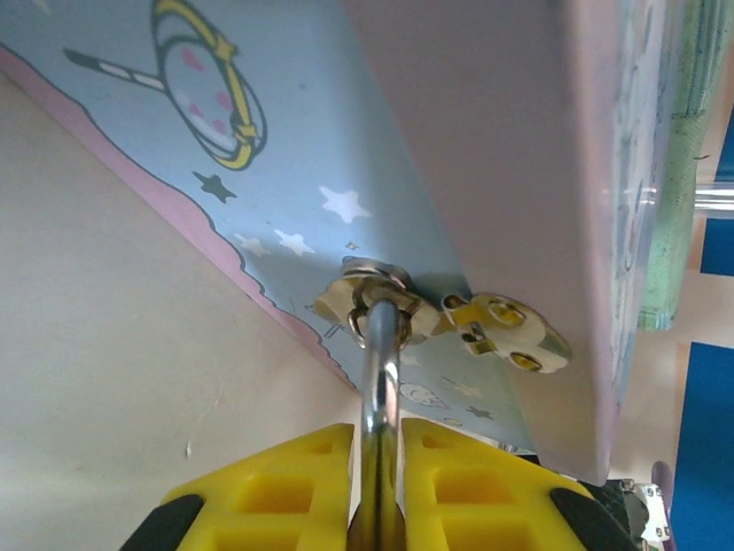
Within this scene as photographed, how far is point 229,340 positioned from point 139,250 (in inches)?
1.19

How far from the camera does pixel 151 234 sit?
85 mm

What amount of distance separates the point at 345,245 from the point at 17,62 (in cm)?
5.1

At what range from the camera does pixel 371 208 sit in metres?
0.061

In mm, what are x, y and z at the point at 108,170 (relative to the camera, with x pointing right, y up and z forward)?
(-44, 18, 77)

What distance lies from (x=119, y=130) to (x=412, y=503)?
6.8 cm

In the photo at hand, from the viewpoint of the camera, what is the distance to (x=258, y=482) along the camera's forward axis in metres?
0.069

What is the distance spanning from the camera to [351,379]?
0.452 ft

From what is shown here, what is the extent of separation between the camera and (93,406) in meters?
0.080

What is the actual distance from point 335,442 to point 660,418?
692 millimetres

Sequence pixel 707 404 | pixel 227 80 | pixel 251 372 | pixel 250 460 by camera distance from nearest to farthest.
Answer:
pixel 227 80 → pixel 250 460 → pixel 251 372 → pixel 707 404

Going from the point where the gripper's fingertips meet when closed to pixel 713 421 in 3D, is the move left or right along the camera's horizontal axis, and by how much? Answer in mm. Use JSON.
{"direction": "right", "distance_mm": 454}

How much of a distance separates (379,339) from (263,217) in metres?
0.027

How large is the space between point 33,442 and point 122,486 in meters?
0.020

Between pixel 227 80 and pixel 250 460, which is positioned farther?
pixel 250 460

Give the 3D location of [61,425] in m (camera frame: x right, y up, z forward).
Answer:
(-0.052, -0.025, 0.076)

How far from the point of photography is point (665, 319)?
0.324 m

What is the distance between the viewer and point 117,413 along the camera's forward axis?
0.084 metres

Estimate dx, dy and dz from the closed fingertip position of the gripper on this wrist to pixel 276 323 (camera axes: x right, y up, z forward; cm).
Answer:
(-2.5, 2.2, 2.2)

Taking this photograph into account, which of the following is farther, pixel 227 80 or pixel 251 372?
pixel 251 372

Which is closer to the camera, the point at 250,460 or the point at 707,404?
the point at 250,460

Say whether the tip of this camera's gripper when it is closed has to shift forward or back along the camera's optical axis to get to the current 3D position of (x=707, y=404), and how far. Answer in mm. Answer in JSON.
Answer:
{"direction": "forward", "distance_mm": 507}

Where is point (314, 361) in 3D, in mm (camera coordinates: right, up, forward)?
(-15, -25, 131)

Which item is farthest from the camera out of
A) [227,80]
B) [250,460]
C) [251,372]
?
[251,372]

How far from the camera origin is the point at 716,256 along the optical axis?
26.79 inches

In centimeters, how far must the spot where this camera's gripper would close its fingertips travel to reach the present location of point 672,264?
27.8

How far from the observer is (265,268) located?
91 millimetres
